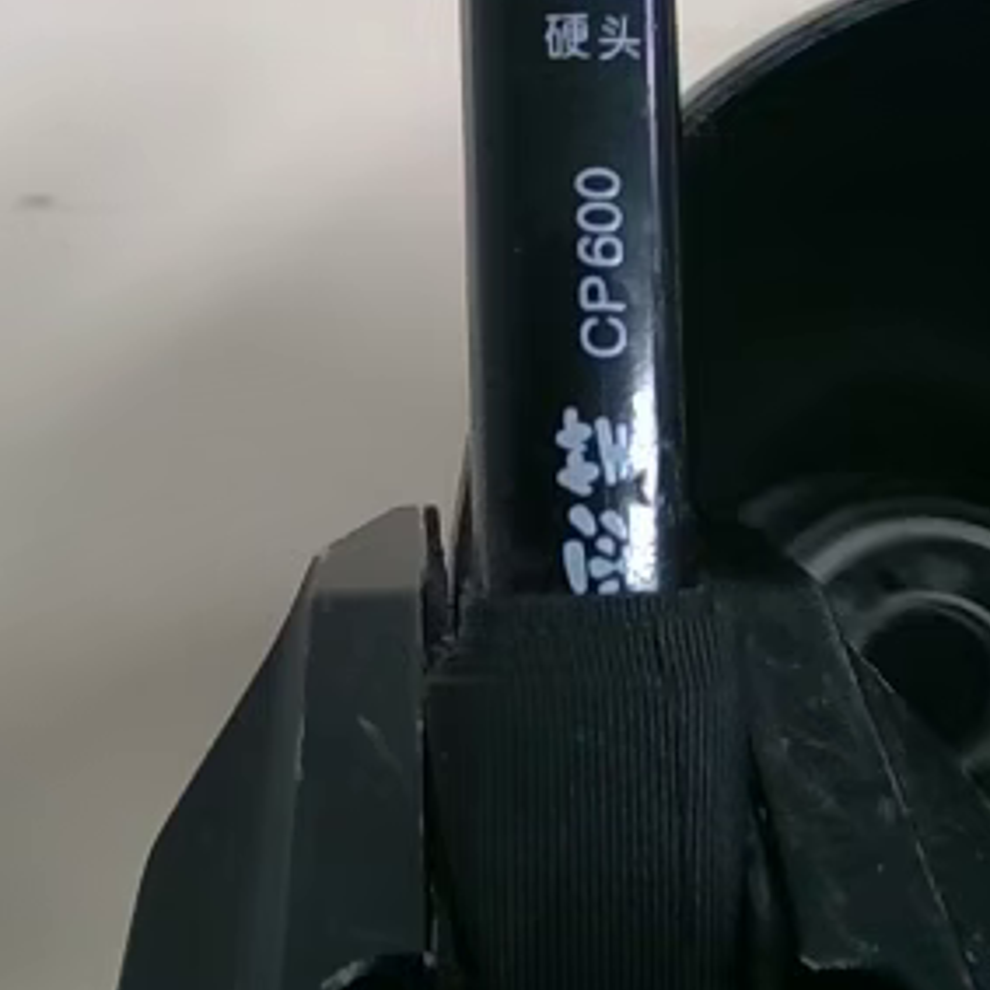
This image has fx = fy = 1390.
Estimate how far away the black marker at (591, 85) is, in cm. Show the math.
True size ≈ 1.2 cm
Edges: (467, 87), (676, 84)
Size in the image = √((676 − 467)² + (87 − 84)²) = 209 px
Depth = focal length × true size / size in the image = 1390 × 1.2 / 209 = 8.0 cm
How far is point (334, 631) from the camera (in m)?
0.074
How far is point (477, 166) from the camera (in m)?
0.079
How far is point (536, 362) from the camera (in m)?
0.075
